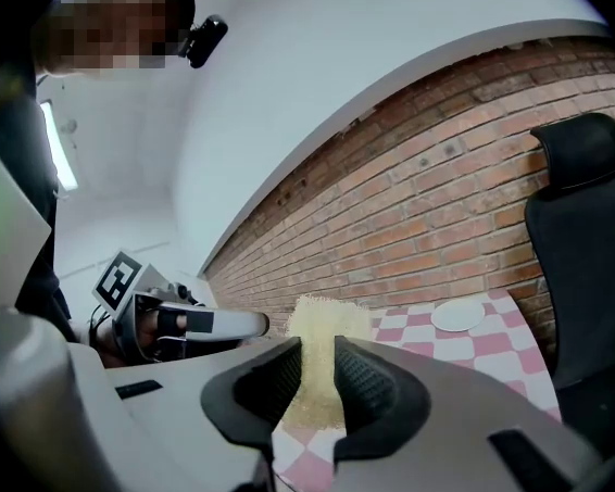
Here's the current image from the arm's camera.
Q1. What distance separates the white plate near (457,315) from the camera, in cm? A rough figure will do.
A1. It's roughly 34 centimetres from the lens.

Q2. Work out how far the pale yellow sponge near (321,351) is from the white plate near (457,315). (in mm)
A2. Roughly 500 millimetres.

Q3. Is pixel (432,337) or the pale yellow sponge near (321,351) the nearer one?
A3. The pale yellow sponge near (321,351).

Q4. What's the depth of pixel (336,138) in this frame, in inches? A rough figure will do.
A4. Close to 23 inches.

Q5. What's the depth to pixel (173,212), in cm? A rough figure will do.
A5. Approximately 262 centimetres.

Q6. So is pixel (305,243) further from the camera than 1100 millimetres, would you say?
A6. no

